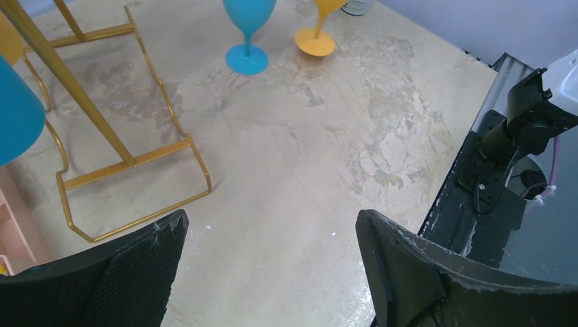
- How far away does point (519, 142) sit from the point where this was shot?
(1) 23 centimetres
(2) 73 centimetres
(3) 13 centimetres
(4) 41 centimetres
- 4
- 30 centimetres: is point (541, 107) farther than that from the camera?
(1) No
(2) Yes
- 2
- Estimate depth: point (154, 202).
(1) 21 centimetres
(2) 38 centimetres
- 2
